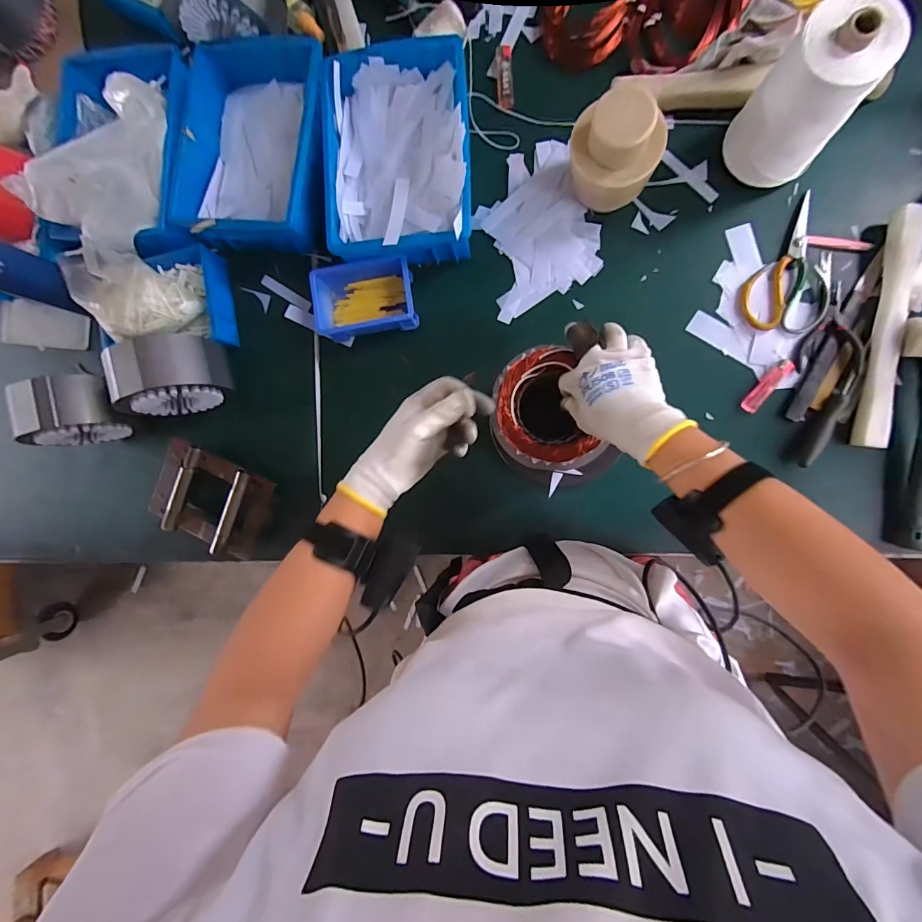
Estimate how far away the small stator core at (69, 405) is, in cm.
63.4
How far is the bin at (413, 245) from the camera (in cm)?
60.4
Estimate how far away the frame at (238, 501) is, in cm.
66.1
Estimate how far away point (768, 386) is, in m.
0.567
